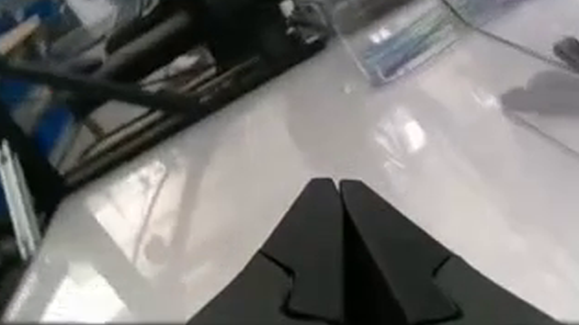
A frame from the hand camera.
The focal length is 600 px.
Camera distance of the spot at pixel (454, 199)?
Approx. 0.385 m
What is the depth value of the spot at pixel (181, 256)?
Approx. 0.502 m
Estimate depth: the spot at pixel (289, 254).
Approx. 0.076 m
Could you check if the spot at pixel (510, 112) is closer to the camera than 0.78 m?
Yes
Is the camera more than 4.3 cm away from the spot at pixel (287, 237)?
Yes
